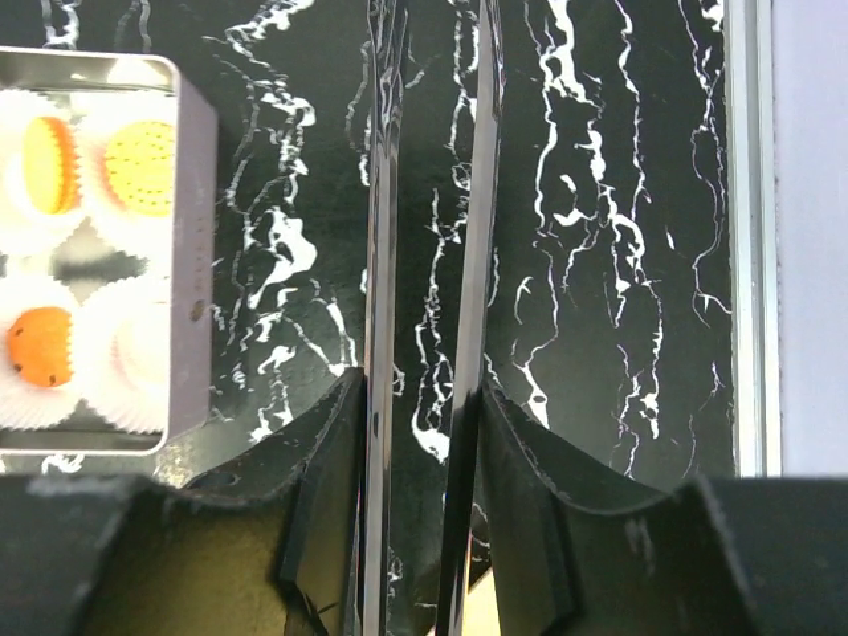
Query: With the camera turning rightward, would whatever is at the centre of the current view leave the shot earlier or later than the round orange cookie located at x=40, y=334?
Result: Later.
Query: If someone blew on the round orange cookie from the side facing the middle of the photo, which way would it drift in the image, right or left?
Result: Left.
